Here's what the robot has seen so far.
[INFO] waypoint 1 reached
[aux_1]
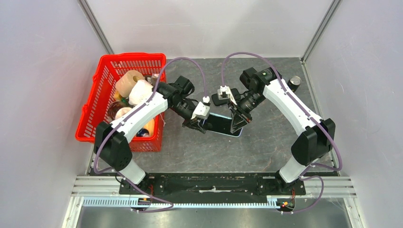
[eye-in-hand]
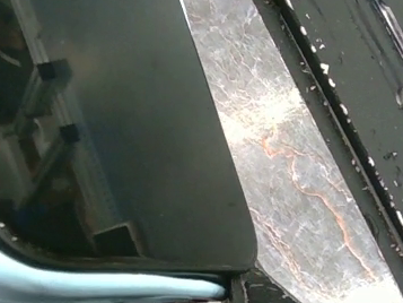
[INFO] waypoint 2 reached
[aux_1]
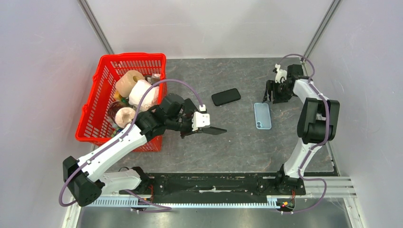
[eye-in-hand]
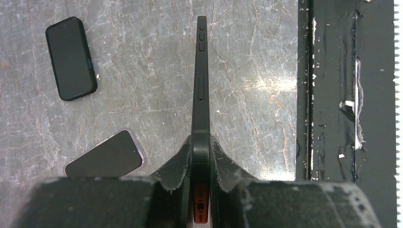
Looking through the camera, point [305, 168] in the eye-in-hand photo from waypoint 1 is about 34.0 cm away.
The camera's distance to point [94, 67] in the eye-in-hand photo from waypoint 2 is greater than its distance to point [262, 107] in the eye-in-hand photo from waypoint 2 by 5.1 cm.
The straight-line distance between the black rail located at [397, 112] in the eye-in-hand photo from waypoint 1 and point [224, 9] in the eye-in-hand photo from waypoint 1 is 14.6 cm.
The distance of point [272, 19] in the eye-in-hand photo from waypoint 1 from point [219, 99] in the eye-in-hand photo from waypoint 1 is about 7.4 cm.
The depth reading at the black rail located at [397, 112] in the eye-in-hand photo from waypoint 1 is 35.1 cm.
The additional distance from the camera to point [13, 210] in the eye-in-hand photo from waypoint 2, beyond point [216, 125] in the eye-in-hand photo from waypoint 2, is 5.2 cm.
